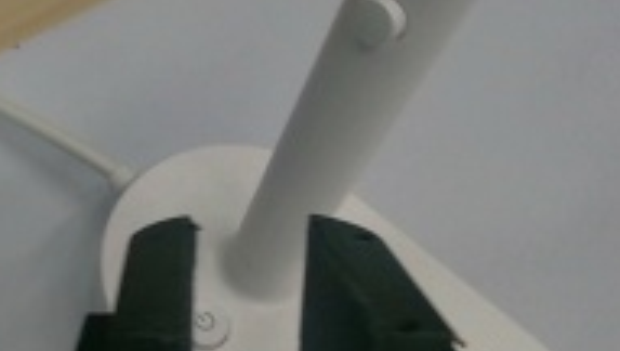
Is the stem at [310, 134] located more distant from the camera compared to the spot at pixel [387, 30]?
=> Yes.
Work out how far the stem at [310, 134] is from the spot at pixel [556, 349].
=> Approximately 0.169 metres.
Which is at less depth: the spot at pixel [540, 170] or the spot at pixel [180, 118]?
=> The spot at pixel [180, 118].
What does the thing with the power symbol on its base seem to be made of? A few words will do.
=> Smooth plastic or painted metal
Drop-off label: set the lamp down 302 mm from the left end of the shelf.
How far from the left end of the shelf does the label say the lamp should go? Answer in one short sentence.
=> The label says it should go 302 mm from the left end of the shelf.
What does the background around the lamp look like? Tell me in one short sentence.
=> It is a plain, pale bluish-grey surface.
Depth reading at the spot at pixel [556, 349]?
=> Approximately 0.282 metres.
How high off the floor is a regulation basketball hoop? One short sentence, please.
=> A regulation basketball hoop is 10 feet, or about 3.05 metres, above the floor.
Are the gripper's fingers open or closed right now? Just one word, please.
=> Open
